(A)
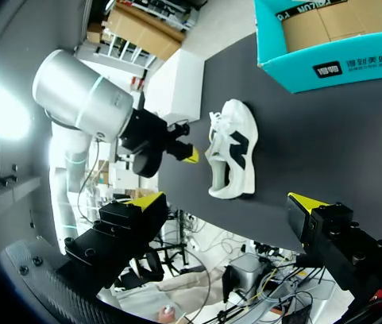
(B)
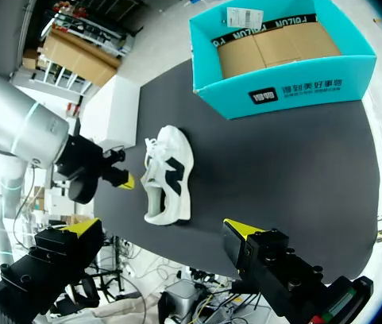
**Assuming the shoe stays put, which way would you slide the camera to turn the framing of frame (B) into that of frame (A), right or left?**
left

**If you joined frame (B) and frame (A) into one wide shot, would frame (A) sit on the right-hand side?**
no

